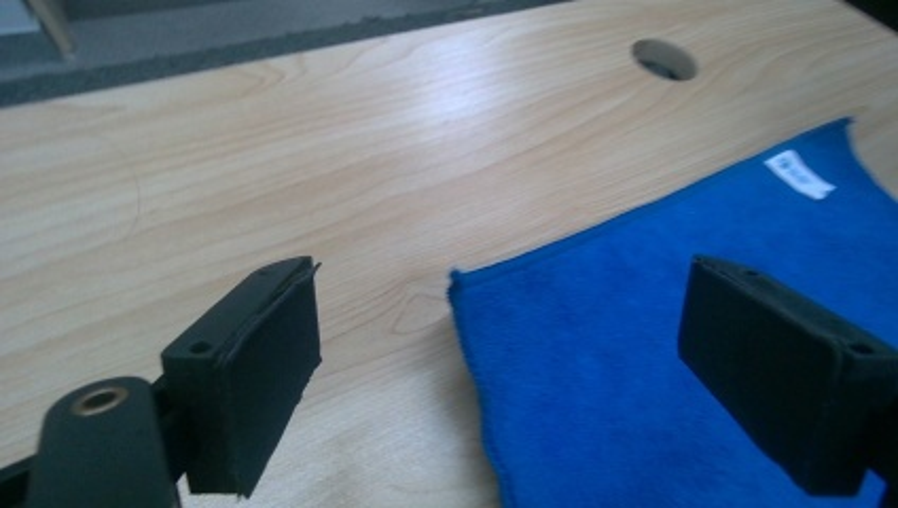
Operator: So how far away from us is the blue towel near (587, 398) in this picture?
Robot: 6.9 inches
